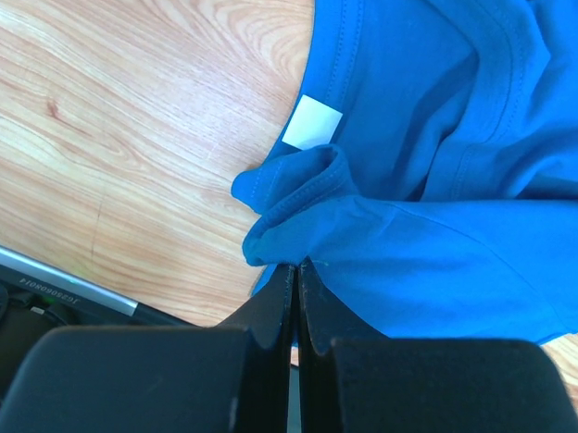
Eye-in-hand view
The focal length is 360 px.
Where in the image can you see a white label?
column 313, row 124
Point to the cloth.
column 440, row 160
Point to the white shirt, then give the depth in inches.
Not found.
